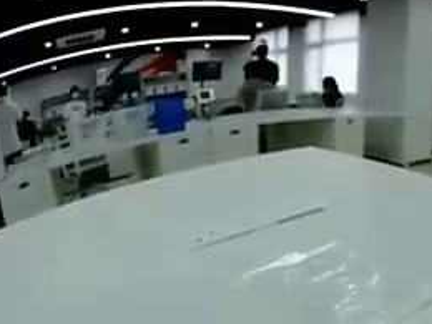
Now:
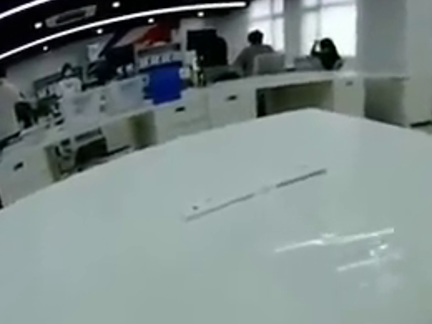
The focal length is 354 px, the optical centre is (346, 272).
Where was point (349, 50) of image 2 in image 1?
[351, 88]
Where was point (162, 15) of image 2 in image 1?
[168, 44]
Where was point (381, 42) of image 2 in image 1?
[382, 80]
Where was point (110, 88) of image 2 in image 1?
[116, 115]
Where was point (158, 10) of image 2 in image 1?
[165, 39]
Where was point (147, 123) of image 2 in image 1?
[151, 153]
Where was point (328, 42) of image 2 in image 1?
[330, 80]
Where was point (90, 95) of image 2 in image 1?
[96, 120]
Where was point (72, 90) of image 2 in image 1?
[78, 113]
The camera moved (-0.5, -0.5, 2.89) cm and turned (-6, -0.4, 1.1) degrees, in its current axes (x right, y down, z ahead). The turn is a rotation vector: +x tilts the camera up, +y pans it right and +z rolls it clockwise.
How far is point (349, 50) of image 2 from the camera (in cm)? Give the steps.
Same point in image 1: (351, 88)
Lens distortion: too large to triangulate
Estimated depth ≈ 471.3 cm
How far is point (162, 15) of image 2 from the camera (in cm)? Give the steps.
Same point in image 1: (168, 44)
Lens distortion: too large to triangulate
Estimated depth ≈ 456.8 cm
